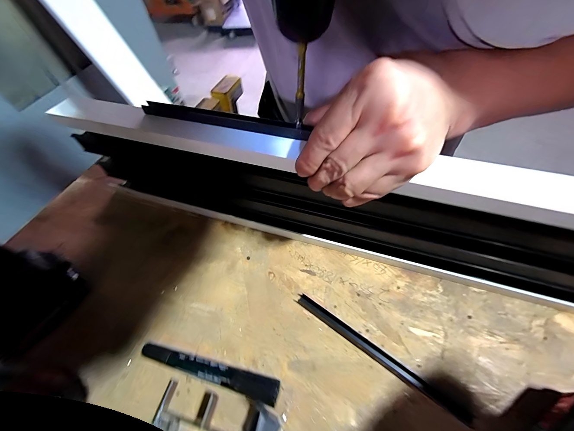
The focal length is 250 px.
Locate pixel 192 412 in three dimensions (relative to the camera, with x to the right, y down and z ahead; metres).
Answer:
(-0.087, 0.180, 0.225)

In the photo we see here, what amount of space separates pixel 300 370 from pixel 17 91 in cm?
131.9

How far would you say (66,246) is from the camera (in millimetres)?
334

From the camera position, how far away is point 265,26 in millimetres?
229

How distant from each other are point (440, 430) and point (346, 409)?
0.078 m

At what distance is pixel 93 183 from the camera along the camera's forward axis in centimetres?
40.1

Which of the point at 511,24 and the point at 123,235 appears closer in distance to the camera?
the point at 511,24

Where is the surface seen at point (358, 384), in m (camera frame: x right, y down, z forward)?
(0.066, 0.157, 0.229)

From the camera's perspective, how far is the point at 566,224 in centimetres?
17.4

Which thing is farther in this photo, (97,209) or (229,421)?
(97,209)

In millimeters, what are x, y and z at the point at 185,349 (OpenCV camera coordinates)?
(-106, 139, 256)

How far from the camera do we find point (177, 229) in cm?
33.2

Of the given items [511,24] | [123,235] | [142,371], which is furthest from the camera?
[123,235]

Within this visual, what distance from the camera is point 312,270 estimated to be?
29.7cm

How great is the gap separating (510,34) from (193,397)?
1.254 ft

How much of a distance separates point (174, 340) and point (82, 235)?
0.215 m

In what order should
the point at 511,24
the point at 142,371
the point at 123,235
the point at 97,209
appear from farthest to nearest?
the point at 97,209 → the point at 123,235 → the point at 142,371 → the point at 511,24

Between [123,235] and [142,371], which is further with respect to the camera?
[123,235]

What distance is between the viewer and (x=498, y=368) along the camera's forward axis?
0.232m

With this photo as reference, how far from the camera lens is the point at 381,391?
0.737ft

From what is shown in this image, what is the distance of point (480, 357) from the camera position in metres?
0.238

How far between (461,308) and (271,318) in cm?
20.5

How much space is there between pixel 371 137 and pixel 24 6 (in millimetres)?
1424
